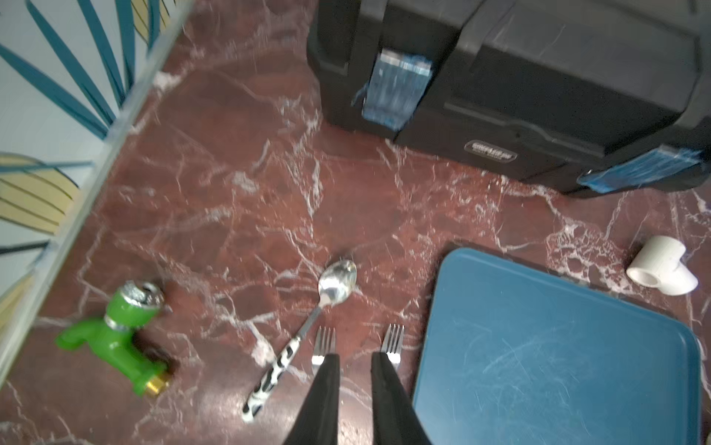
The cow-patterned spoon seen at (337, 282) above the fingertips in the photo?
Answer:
Yes.
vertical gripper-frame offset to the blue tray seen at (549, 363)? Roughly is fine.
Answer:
195 mm down.
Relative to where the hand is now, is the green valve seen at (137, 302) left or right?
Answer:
Left.
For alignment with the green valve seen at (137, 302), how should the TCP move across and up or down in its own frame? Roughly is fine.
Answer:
200 mm left and 77 mm down.
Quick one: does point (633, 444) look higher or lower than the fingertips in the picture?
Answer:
Lower.
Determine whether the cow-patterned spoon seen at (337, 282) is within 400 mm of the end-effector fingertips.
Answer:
Yes.
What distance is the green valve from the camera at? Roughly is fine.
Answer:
229 mm.
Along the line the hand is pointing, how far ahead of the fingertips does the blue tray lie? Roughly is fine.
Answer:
136 mm.
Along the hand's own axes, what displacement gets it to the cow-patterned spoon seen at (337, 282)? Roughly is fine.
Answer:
19 mm left, 86 mm down and 149 mm forward.
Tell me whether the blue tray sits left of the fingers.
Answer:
No.
